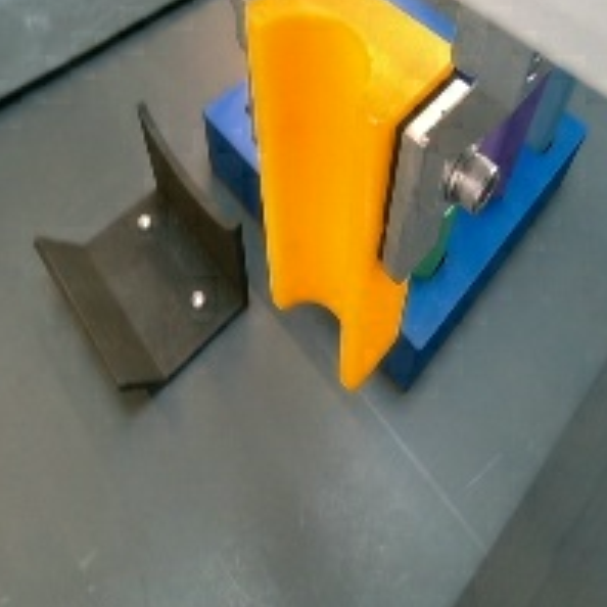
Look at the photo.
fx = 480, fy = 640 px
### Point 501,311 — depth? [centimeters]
37.7 centimeters

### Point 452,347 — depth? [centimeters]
36.3 centimeters

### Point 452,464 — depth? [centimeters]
32.7 centimeters

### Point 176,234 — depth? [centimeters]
39.2 centimeters

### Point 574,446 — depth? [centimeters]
31.7 centimeters

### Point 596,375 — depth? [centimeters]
35.7 centimeters

